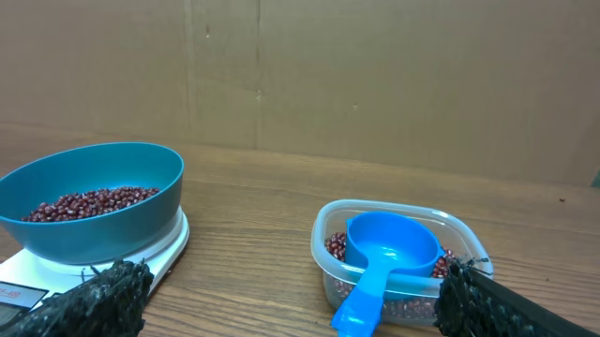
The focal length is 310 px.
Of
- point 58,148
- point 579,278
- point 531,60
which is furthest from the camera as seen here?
point 58,148

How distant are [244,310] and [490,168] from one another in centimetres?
53.7

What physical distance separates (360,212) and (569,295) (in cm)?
24.4

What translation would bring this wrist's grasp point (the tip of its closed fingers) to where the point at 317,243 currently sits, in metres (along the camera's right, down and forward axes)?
(0.018, 0.034, 0.179)

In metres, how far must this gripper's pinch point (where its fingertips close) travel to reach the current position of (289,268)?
0.260

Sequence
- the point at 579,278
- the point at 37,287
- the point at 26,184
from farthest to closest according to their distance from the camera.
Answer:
the point at 579,278
the point at 26,184
the point at 37,287

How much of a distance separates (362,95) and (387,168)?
5.89 inches

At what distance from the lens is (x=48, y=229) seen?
0.774ft

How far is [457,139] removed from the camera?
0.575 m

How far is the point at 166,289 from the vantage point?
30.6 cm

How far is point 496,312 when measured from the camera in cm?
7.0

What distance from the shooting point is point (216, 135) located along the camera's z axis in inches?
25.39

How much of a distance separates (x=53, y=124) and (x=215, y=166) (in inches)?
17.31

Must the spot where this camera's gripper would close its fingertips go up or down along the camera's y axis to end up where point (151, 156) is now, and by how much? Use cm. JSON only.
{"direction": "up", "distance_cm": 4.8}

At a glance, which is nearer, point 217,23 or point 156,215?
point 156,215

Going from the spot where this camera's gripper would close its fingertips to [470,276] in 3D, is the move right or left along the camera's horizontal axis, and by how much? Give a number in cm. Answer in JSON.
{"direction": "right", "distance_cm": 4.7}

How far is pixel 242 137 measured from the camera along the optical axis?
63.8cm

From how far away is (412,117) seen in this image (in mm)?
572

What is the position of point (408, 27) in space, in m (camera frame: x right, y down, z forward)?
(0.188, -0.237, 0.513)

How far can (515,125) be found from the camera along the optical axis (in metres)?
0.549

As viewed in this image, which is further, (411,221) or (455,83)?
(455,83)

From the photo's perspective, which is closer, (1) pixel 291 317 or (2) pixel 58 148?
(1) pixel 291 317

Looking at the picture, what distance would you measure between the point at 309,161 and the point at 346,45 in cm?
22.5

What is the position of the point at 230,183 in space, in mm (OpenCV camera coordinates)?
(-113, 27, 511)

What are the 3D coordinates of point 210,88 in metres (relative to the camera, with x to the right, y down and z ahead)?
(-0.174, -0.158, 0.607)

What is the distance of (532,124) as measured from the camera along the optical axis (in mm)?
544

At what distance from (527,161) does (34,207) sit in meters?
0.755
